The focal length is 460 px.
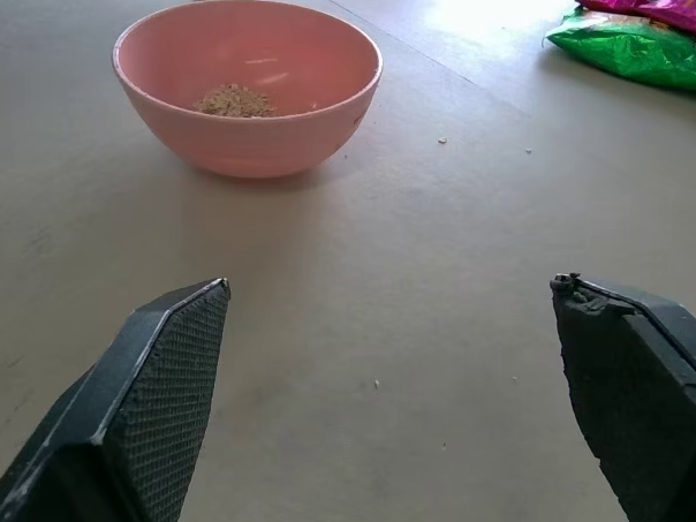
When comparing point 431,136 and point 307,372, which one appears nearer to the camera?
point 307,372

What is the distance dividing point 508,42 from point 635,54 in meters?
0.10

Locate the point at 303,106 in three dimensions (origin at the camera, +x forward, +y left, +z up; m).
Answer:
(0.277, 0.027, 0.093)

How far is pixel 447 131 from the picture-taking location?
307 mm

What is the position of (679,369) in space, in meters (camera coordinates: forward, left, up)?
(0.063, -0.046, -0.015)

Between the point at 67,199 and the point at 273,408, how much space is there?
156 millimetres

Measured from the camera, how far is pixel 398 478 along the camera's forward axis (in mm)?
154

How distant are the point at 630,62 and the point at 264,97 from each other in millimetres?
307

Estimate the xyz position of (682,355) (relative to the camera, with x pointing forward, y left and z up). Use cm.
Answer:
(6.5, -4.8, -1.4)

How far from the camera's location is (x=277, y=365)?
0.18m

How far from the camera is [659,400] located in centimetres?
6.5

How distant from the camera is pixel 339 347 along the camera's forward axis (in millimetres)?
189

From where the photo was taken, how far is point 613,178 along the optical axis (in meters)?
0.29

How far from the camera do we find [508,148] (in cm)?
30.2

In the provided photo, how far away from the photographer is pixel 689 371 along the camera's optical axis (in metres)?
0.06

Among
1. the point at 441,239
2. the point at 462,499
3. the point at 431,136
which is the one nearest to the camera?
the point at 462,499

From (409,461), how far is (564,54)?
0.40 meters

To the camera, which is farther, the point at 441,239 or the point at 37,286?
the point at 441,239

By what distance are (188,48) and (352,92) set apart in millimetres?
100

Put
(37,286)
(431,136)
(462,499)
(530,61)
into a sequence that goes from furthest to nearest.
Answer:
(530,61) > (431,136) > (37,286) > (462,499)

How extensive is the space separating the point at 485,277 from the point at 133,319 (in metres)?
0.18

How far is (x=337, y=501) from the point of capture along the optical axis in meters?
0.15

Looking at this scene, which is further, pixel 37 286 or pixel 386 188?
pixel 386 188
